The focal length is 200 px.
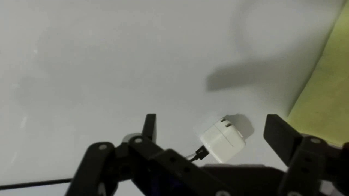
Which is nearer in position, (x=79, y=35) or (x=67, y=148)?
(x=79, y=35)

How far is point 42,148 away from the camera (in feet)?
0.727

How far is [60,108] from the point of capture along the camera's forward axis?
0.692 ft

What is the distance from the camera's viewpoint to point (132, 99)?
23.4 centimetres

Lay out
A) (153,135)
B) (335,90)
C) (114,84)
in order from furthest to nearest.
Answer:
(335,90)
(114,84)
(153,135)

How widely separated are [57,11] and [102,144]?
0.459 feet

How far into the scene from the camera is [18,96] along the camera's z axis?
7.63 inches

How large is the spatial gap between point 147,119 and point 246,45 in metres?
0.177

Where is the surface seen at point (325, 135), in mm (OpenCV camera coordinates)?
(215, 52, 287)

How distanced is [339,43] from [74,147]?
367 millimetres

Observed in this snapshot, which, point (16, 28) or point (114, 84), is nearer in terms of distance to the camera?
point (16, 28)

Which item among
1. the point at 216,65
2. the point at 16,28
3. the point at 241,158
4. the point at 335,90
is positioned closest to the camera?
the point at 16,28

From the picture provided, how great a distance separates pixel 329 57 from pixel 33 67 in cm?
35.9

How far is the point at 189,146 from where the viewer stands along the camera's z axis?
11.48 inches

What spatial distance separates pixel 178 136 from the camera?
278 mm

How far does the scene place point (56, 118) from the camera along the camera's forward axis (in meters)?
0.214

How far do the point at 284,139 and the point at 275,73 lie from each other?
18.2cm

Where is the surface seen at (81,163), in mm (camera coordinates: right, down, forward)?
(-45, 31, 96)

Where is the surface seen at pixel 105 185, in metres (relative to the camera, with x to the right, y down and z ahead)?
(-0.032, 0.040, 0.091)

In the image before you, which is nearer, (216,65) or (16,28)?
(16,28)

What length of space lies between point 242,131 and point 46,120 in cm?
26.4

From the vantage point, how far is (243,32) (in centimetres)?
24.5

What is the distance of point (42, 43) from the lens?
183 millimetres
